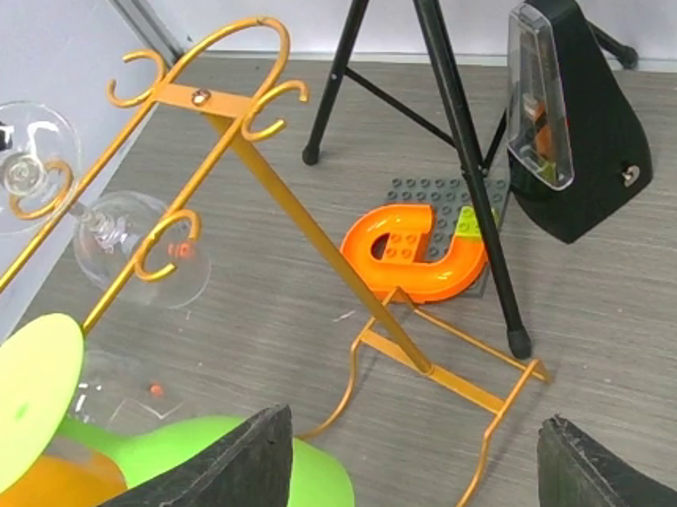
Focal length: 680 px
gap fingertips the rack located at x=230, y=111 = 214 millimeters.
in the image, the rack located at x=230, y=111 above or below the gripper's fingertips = Above.
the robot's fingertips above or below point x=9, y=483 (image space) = Above.
